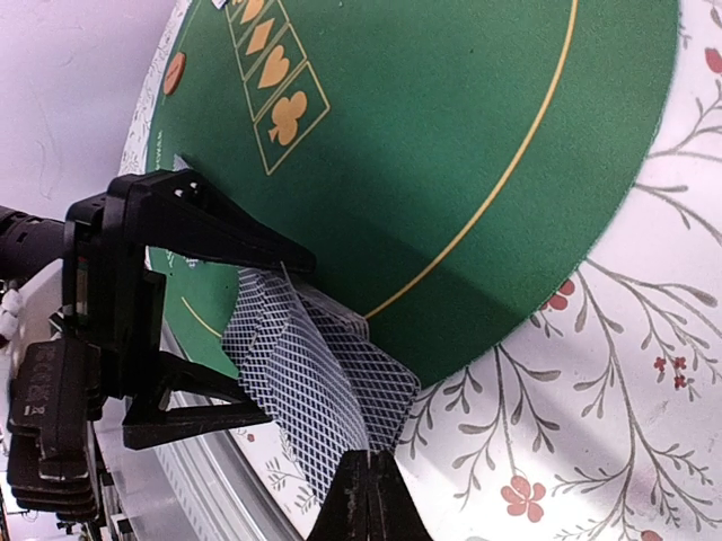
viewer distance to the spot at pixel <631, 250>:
9.3 centimeters
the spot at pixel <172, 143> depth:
32.7 centimeters
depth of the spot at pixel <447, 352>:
13.2 centimeters
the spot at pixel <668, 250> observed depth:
8.6 centimeters
